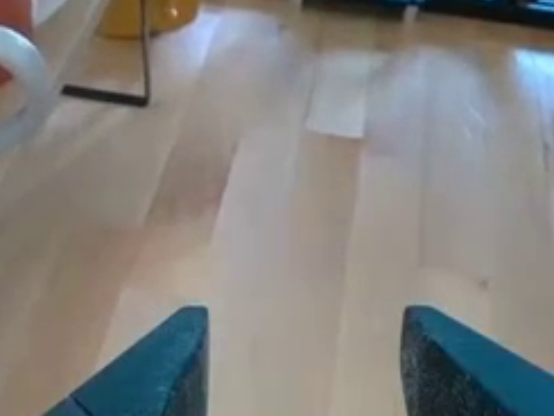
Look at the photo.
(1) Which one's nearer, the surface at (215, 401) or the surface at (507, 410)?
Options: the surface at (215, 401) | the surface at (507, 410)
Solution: the surface at (507, 410)
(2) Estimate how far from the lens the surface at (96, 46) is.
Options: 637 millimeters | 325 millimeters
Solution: 637 millimeters
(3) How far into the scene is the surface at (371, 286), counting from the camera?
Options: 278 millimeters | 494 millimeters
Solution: 494 millimeters
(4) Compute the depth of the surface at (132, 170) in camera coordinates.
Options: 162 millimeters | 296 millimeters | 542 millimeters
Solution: 542 millimeters
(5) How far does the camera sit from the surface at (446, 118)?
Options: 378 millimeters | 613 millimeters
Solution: 613 millimeters
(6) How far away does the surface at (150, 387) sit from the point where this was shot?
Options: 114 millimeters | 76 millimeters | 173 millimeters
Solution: 76 millimeters
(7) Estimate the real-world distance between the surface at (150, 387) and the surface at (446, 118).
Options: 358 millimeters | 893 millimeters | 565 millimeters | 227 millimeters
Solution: 565 millimeters
